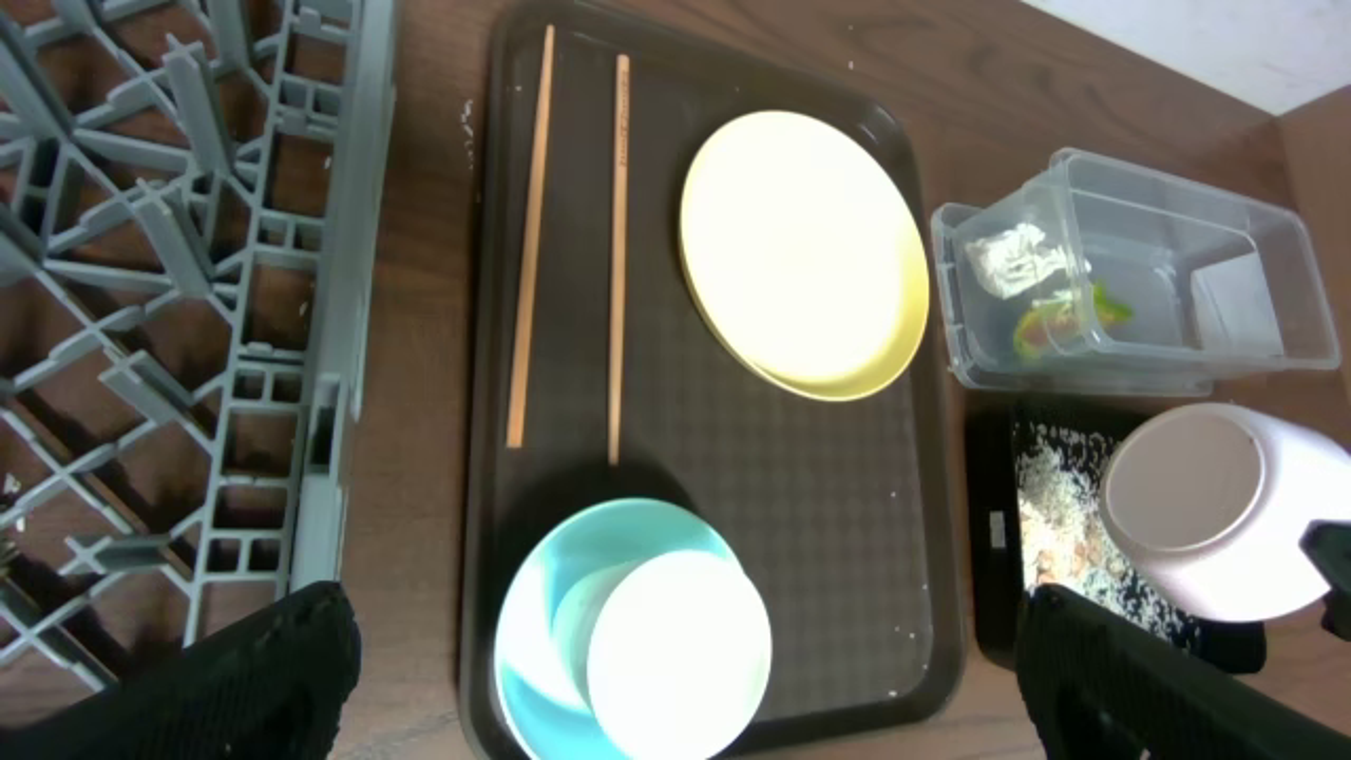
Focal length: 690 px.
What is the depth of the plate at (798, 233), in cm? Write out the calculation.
True span ~ 18.6 cm
Opposite edges: (734, 120), (871, 394)
Apparent span = sqrt((871 - 734)**2 + (394 - 120)**2) = 306 px
Distance = focal length * true span / apparent span = 690 * 18.6 / 306 = 41.9 cm
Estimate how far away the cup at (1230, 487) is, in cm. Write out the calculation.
True span ~ 10.9 cm
Opposite edges: (1191, 613), (1254, 412)
Apparent span = sqrt((1254 - 1191)**2 + (613 - 412)**2) = 211 px
Distance = focal length * true span / apparent span = 690 * 10.9 / 211 = 35.6 cm
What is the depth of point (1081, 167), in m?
0.432
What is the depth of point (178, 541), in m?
0.259
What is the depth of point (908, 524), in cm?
43.2
